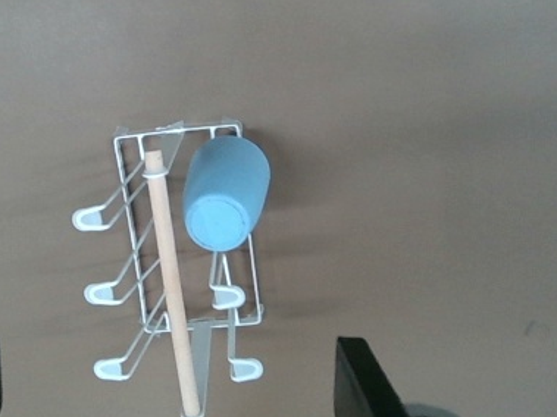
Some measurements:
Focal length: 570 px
Looking at the picture, what's the actual width of the light-blue cup?
[a] 7 cm
[b] 13 cm
Answer:
[a] 7 cm
Depth to the light-blue cup, please.
[a] 23 cm
[b] 48 cm
Answer:
[b] 48 cm
